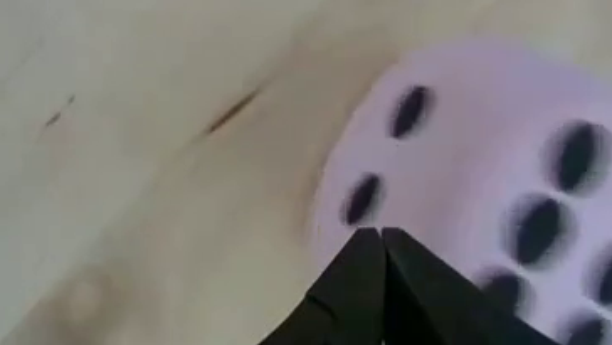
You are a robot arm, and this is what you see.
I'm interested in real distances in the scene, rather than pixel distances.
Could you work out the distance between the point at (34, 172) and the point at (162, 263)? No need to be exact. Roughly 5 centimetres in a straight line.
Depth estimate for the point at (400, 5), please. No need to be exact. About 19 centimetres from the camera.
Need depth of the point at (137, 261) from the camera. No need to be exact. That's 19 centimetres.
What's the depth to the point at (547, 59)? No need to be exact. Its depth is about 21 centimetres.
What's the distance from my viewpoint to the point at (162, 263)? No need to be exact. About 19 centimetres.
